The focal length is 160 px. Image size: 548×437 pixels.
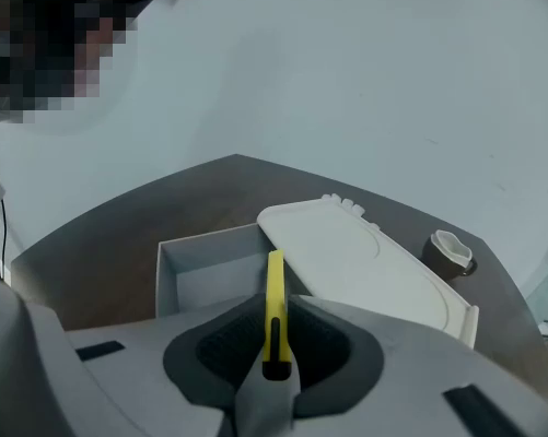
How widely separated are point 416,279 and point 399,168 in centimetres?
56.4

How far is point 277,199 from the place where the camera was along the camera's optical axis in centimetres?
43.5

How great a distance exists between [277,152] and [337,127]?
0.274 metres

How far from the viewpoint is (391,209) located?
0.510 meters

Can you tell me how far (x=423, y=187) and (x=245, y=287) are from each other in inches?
28.95

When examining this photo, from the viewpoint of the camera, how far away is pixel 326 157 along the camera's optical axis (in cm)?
62.9

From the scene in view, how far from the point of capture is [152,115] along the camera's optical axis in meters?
0.585

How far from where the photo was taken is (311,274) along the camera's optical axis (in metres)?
0.147

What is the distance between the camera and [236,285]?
0.656ft

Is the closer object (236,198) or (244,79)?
(236,198)

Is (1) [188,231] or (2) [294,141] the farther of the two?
(2) [294,141]

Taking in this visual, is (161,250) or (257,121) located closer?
(161,250)

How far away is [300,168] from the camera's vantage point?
0.695 m

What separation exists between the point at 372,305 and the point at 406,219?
1.641 ft

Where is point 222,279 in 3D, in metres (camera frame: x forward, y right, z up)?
(0.204, -0.066, -0.079)

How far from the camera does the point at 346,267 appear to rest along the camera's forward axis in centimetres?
15.9

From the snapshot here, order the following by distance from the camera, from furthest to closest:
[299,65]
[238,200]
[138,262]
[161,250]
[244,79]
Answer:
[244,79] → [299,65] → [238,200] → [138,262] → [161,250]

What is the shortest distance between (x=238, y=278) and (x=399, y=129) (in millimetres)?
688

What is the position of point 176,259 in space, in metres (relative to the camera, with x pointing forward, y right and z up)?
(0.181, -0.117, -0.050)

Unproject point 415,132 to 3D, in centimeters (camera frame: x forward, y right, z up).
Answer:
(44.5, 51.0, 30.6)

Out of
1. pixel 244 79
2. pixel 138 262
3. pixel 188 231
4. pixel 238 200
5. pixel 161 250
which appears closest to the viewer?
pixel 161 250

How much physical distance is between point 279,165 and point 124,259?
64.1 centimetres

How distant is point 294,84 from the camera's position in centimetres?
52.9
